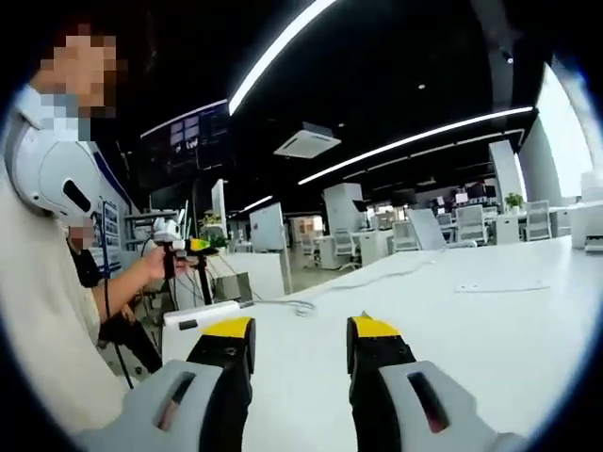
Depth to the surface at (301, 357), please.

Roughly 0.26 m.

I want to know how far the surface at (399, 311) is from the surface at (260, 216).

Roughly 2.69 m.

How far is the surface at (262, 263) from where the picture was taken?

Roughly 2.03 m.

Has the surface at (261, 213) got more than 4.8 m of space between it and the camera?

No.

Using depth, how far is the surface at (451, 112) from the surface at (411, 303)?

Roughly 4.19 m.

